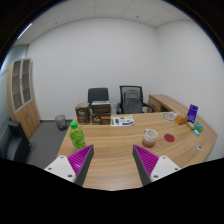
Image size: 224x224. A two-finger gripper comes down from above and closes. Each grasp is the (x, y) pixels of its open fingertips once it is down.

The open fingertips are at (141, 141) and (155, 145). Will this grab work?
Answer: No

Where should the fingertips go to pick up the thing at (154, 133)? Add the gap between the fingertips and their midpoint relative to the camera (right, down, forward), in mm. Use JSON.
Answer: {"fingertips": [[143, 135], [157, 139]], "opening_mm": 90, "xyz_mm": [216, 149, 452]}

